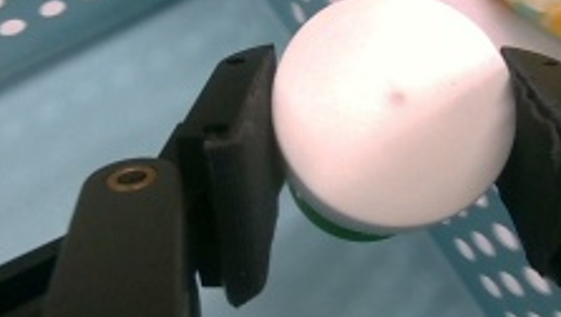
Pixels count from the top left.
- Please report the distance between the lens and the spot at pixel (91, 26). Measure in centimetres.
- I'd say 21.9 centimetres.
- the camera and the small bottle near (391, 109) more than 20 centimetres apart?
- No.
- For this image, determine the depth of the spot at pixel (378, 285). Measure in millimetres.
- Roughly 198 millimetres.
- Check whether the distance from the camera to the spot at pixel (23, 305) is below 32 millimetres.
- No.
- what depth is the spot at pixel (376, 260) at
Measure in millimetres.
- The camera is 200 millimetres from the spot at pixel (376, 260).
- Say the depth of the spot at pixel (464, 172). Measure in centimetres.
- Maybe 8.4 centimetres.
